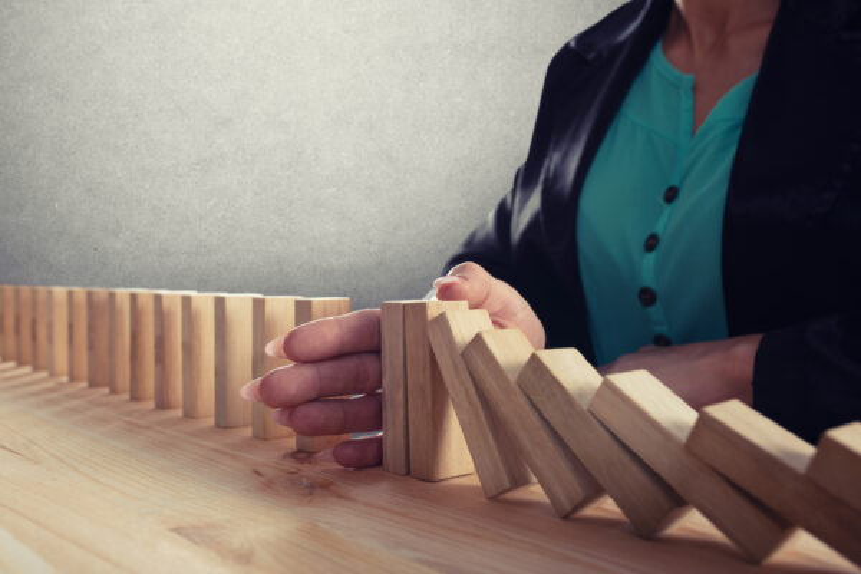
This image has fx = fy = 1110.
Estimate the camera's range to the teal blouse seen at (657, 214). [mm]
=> 1213 millimetres.
